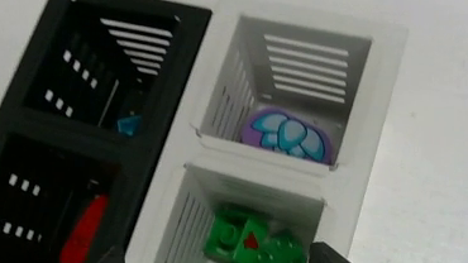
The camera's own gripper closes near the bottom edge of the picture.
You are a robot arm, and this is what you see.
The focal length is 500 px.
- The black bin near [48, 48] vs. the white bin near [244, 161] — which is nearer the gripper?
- The white bin.
